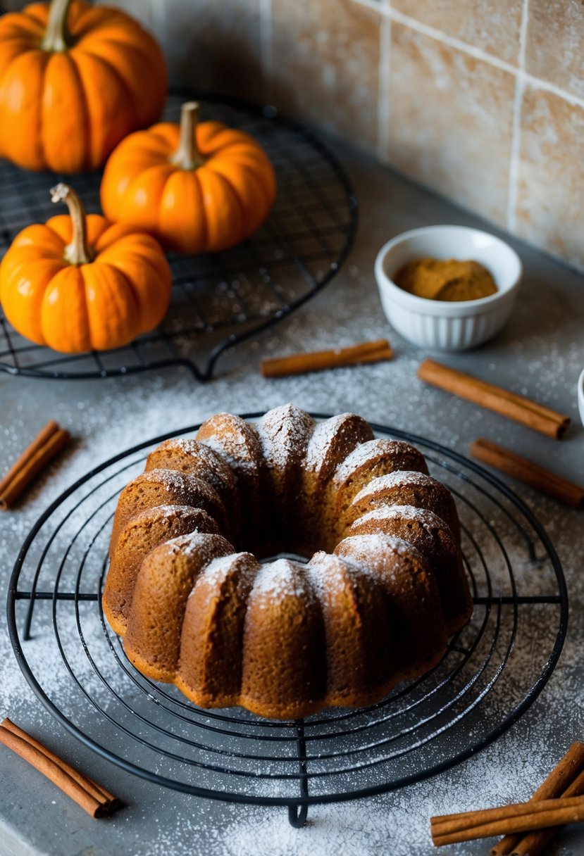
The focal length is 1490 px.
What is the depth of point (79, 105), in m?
1.037
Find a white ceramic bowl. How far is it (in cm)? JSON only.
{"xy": [447, 313], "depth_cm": 94.7}
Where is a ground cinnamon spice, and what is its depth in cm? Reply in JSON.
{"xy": [445, 279], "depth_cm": 96.1}
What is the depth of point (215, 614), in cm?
73.0
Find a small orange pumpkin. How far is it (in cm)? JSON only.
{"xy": [190, 184], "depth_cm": 98.7}
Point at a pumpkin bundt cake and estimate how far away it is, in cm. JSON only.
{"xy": [285, 602], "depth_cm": 72.7}
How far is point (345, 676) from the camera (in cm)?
73.9
